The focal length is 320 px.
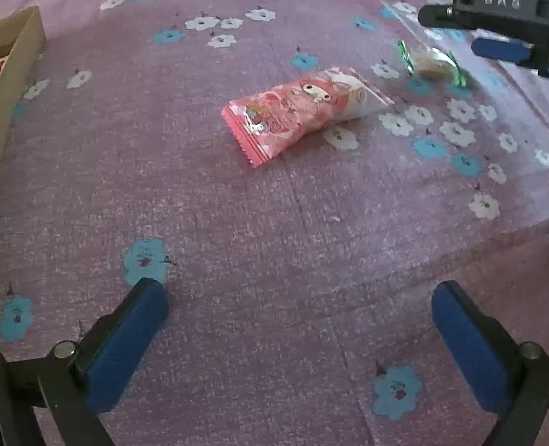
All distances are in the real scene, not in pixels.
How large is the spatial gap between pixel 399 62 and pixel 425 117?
62 mm

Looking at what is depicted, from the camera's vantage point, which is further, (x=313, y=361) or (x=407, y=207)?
(x=407, y=207)

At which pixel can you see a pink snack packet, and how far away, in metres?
[304,109], 0.144 metres

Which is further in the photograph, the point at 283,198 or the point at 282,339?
the point at 283,198

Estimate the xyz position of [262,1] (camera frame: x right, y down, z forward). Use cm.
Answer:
(-1.4, -19.3, 22.8)

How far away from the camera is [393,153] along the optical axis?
0.518ft

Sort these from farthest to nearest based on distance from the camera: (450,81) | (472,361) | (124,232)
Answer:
(450,81) → (124,232) → (472,361)

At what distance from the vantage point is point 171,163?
0.471ft

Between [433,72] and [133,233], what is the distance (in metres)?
0.230

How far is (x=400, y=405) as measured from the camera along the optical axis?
10.1 cm

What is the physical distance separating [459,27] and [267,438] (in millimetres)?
240

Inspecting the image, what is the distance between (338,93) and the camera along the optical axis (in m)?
0.151

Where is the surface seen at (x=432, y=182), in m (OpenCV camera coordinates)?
(0.083, -0.020, 0.151)

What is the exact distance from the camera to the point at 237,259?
4.93 inches

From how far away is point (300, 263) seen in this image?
127 mm

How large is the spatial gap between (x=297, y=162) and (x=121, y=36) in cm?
18.0

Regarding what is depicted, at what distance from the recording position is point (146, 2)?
0.721 ft

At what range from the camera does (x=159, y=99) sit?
163 millimetres
